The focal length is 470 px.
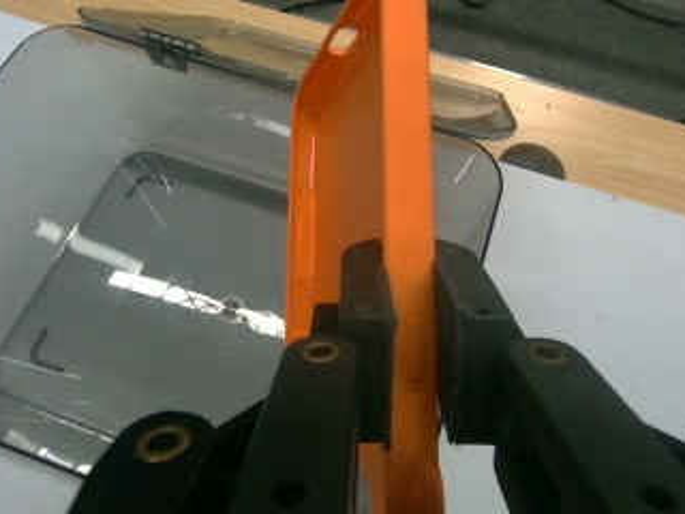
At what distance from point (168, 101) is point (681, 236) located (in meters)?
0.360

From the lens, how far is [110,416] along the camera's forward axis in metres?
0.250

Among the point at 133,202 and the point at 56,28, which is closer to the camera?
the point at 56,28

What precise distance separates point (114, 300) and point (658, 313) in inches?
12.75

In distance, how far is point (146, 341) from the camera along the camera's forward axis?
0.872 ft

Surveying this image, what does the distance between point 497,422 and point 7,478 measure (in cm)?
26.9

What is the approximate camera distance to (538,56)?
4.057 ft

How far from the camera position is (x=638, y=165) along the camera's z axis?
1.113ft

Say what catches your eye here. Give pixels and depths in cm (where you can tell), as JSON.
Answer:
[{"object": "orange phone case", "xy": [371, 161]}, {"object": "box", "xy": [103, 258], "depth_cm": 28.5}]

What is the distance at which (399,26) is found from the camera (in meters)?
0.100

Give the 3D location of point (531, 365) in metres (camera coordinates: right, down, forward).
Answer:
(0.027, 0.016, 0.066)

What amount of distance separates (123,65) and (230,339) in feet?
0.736

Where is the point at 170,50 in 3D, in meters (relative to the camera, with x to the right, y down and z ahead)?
(-0.081, -0.098, 0.224)

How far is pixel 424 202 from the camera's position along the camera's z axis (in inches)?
3.74

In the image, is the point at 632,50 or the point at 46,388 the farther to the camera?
the point at 632,50

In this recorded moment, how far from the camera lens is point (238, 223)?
11.61 inches

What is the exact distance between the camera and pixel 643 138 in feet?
1.149
